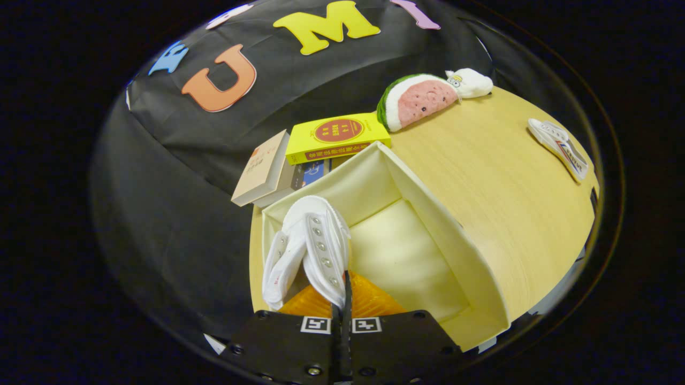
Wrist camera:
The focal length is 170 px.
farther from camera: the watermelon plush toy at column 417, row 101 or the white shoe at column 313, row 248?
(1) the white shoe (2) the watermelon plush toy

2

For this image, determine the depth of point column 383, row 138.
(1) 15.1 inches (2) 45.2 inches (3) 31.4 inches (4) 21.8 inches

1

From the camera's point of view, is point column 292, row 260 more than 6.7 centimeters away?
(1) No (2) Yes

2

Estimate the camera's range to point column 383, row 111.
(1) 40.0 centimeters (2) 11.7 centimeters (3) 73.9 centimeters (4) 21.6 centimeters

1

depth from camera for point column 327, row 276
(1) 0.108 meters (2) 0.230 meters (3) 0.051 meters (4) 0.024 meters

1

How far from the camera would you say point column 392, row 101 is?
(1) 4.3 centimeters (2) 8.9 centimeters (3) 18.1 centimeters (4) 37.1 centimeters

4

